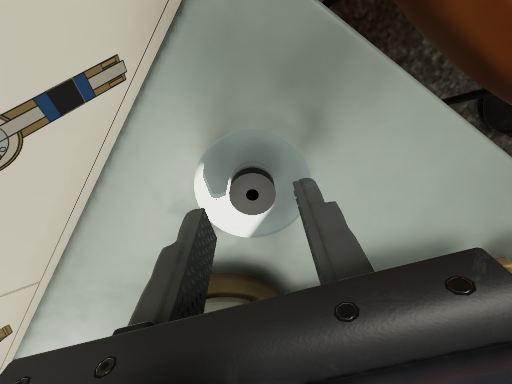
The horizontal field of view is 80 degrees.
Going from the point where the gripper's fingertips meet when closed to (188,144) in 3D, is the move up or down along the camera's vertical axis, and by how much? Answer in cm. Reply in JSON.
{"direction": "up", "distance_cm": 3.8}

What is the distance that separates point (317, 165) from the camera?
0.612 feet

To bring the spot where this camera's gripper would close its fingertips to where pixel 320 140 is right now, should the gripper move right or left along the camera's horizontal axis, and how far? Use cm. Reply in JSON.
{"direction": "right", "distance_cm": 3.9}

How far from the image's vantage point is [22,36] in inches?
4.18

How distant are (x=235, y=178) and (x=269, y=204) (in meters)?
0.024

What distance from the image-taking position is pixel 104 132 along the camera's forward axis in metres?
0.163

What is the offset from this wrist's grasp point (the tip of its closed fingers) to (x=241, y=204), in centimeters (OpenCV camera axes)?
(-0.7, -0.3, 1.8)

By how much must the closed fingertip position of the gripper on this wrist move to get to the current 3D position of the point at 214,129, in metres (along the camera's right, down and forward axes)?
(-0.022, -0.046, 0.021)

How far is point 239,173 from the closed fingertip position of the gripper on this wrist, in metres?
0.026

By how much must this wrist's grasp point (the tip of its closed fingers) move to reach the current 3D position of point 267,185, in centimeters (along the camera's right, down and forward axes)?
(0.8, -1.3, 1.3)

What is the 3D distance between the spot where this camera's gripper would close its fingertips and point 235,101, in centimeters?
6.2

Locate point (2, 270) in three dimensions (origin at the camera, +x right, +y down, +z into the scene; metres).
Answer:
(-0.143, 0.044, 0.173)

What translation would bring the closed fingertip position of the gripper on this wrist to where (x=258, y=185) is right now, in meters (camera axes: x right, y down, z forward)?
(0.003, -0.013, 0.013)

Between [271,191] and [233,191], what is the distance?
0.021 meters

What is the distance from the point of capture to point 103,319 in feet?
0.780

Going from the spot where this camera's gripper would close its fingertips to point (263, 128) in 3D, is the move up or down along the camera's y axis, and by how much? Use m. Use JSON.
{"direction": "up", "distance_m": 0.046}

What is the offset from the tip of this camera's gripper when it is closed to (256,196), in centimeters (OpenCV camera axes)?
(0.2, -0.7, 2.0)

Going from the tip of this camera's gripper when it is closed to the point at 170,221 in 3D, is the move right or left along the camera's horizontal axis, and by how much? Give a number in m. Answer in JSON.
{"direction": "left", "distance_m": 0.055}

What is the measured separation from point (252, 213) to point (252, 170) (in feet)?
0.082

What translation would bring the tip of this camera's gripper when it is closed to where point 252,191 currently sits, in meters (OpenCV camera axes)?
(-0.001, -0.010, 0.028)
